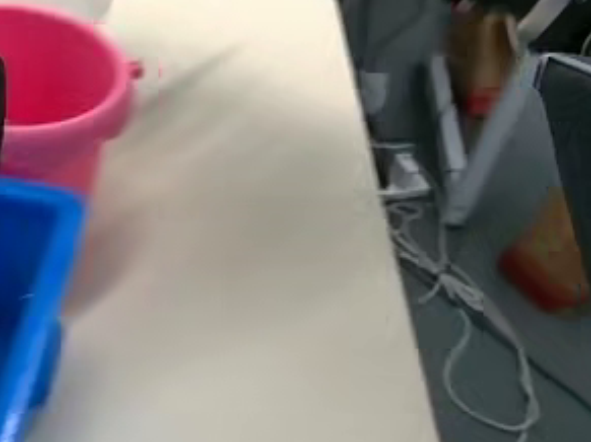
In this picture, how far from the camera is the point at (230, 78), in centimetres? 47.4 cm.
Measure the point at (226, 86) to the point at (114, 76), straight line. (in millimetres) 138 mm.
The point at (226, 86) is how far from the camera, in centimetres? 46.5 cm.
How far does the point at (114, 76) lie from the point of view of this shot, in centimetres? 33.4 cm.
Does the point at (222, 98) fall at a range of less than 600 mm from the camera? Yes.
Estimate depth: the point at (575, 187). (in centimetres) 9.4 cm.
